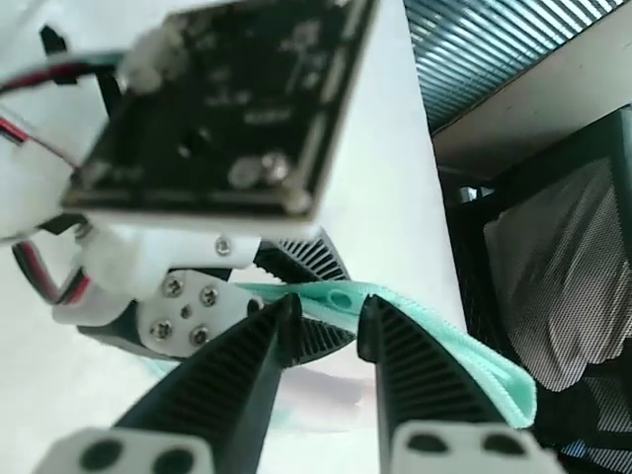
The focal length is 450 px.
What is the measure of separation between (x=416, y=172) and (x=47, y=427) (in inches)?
17.51

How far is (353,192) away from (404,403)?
0.39 metres

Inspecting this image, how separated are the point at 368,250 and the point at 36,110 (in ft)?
1.01

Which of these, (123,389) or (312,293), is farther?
(123,389)

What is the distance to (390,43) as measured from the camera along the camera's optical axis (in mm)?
573

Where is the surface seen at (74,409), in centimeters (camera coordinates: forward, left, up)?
(26.8, 14.0, -10.7)

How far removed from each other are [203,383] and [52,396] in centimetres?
20.5

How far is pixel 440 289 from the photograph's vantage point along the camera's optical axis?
52.8 cm

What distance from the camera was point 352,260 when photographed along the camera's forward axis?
17.42 inches

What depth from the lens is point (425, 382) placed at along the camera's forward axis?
0.294 ft

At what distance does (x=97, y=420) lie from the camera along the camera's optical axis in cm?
27.4

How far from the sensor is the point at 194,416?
0.10m

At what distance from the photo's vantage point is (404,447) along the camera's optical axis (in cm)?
7.4

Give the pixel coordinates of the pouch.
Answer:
(469, 357)

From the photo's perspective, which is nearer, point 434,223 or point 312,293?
point 312,293

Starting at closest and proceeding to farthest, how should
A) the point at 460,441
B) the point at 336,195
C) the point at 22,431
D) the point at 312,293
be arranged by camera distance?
1. the point at 460,441
2. the point at 312,293
3. the point at 22,431
4. the point at 336,195

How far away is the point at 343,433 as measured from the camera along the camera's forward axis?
388 mm

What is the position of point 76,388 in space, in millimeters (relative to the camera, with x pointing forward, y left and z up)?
(271, 141, -95)
